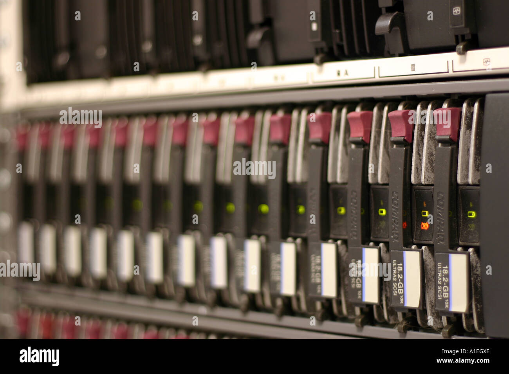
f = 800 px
- the white drive label at (458, 282) width (real): 0.010 m.
- point-to-point distance the row of hard drives at (266, 207)–the black plastic module at (447, 220): 0.126 m.
- object length the black plastic module at (447, 220): 0.118 m.
- true length of the white drive label at (458, 282): 0.030 m.
- the white drive label at (458, 282) distance from viewpoint: 0.426 m.
